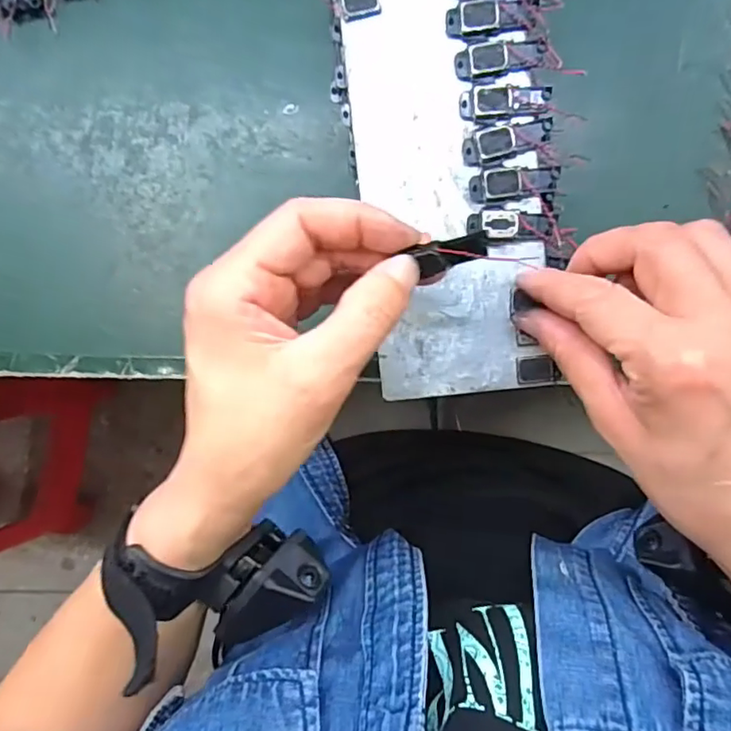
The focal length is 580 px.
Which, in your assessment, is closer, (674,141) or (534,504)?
(674,141)

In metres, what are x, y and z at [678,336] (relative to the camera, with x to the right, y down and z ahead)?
(0.108, -0.010, 0.193)

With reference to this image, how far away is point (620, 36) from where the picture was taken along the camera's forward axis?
1.010ft

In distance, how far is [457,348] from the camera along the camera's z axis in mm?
268

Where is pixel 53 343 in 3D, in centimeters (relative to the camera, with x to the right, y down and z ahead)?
(-18.0, -1.2, 34.7)

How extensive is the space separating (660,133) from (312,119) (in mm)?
189

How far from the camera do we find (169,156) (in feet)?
1.082

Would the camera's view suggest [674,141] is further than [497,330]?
Yes

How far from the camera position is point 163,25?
1.072 ft

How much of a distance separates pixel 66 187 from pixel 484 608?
0.314 metres

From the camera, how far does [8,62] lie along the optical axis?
0.331 m

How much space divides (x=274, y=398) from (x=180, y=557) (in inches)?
3.19

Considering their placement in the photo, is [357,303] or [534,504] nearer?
[357,303]

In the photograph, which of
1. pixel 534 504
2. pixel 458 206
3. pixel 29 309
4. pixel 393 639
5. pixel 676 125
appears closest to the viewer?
pixel 393 639

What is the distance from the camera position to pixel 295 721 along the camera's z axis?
203mm

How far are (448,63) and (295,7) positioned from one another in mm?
110

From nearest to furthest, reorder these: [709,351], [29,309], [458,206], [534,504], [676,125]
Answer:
[709,351] → [458,206] → [676,125] → [29,309] → [534,504]

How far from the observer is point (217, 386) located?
211mm

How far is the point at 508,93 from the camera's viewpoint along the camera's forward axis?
253mm

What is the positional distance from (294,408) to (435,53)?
0.171 metres

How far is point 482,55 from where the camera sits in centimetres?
25.1

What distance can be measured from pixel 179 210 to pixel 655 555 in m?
0.308

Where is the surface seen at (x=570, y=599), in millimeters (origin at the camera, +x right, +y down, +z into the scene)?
(90, 102, 242)
